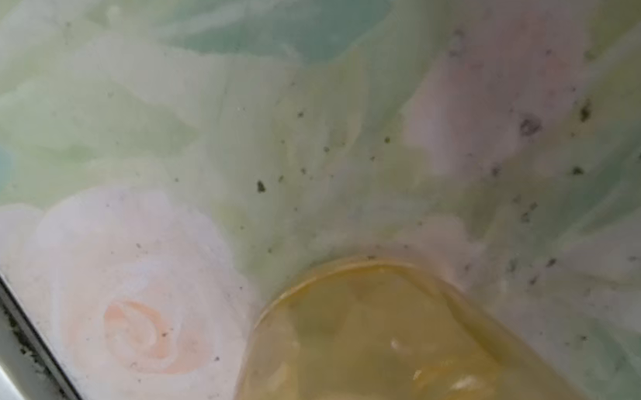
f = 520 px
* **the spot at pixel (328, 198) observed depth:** 133 millimeters.
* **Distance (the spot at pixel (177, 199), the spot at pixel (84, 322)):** 44 millimeters.
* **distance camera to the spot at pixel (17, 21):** 104 millimeters.
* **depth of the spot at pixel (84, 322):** 132 millimeters.
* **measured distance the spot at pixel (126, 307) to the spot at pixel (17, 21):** 70 millimeters.
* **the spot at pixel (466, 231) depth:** 143 millimeters.
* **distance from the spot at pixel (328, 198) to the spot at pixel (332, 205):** 2 millimeters.
